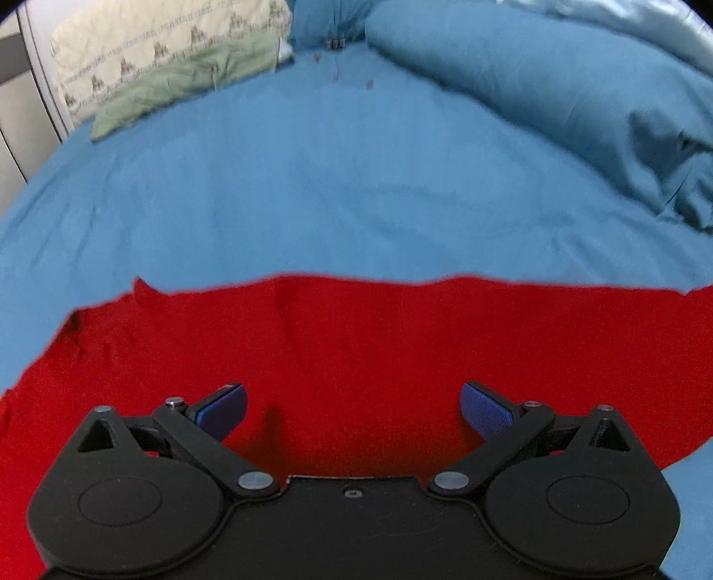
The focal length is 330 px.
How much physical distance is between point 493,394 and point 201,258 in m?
0.23

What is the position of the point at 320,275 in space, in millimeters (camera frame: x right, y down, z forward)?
(-19, -20, 212)

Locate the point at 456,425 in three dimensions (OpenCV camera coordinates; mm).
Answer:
(50, 55, 143)

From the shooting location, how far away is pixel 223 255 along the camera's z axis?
0.24m

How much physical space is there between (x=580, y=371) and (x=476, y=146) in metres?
0.24

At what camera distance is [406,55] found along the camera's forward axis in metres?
0.49

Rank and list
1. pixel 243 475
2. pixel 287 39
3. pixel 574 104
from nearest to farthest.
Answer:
pixel 243 475, pixel 574 104, pixel 287 39

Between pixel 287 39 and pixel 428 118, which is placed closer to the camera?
pixel 428 118

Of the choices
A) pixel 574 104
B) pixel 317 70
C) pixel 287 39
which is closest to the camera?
pixel 574 104

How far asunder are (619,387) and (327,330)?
0.566 ft

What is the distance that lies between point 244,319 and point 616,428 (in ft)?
0.63

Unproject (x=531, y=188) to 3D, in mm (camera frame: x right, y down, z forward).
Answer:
(155, -101, 238)

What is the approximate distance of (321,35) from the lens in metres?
0.76

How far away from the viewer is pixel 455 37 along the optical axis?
0.36 m

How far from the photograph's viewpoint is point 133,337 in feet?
0.65

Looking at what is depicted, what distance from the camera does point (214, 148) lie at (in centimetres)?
39.2

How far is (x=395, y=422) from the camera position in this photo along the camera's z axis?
148 millimetres

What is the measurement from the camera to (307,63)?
0.65 metres

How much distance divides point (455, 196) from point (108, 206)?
437 millimetres

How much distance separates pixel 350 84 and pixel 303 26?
56.9 centimetres

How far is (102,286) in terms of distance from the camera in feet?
0.81

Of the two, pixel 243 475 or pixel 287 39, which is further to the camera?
pixel 287 39

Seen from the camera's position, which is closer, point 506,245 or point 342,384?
point 342,384
